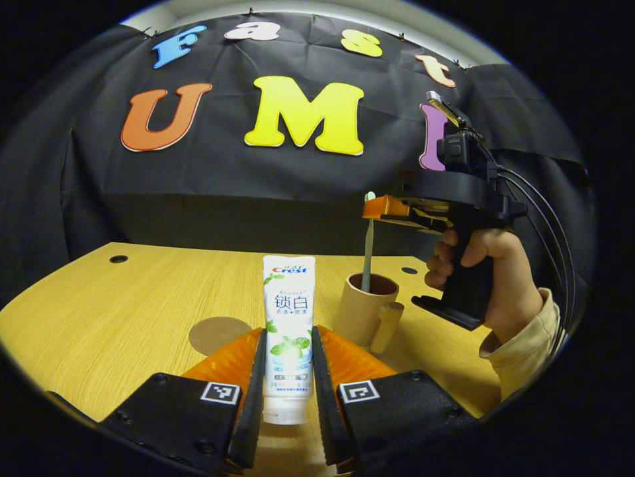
please estimate depth for the white toothpaste tube at (288, 291)
Tell me briefly.
12.5 cm, roughly.

Where along the depth axis is the round brown coaster at (218, 334), counting from the camera? Tell me briefly.
It's roughly 27.1 cm from the lens.

Tell me: the spot at (202, 324) or the spot at (219, 124), which is nearer the camera? Tell me briefly.
That would be the spot at (202, 324).

Say whether the beige cup at (360, 313) is located less than 67 cm from the camera that shot this. (yes/no)
Yes

What's the 3D distance the white toothpaste tube at (288, 291) to the beige cup at (360, 313)? Tell me briefly.
About 18.4 cm apart.

Compute the depth of the spot at (207, 333) in camera coordinates. Tell me briefly.
I'd say 26.6 cm.

Need depth of the spot at (265, 246) from the camera. Tell me briefly.
62.0 cm, roughly.

distance from camera to the spot at (219, 363)? Tell me briefly.
That's 8.2 cm.

